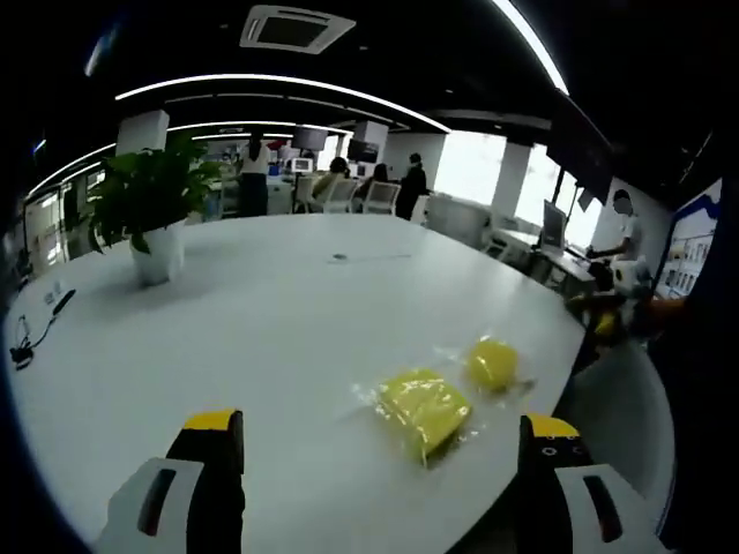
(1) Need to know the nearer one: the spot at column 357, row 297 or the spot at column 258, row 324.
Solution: spot at column 258, row 324
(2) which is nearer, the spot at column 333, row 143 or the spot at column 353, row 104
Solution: spot at column 353, row 104
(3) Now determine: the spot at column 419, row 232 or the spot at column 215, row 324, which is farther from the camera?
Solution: spot at column 419, row 232
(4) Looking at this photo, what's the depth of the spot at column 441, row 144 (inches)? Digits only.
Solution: 190.5
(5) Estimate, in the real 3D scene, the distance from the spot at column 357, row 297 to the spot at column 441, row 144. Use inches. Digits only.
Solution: 233.2
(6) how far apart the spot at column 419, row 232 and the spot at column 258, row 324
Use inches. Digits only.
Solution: 36.7
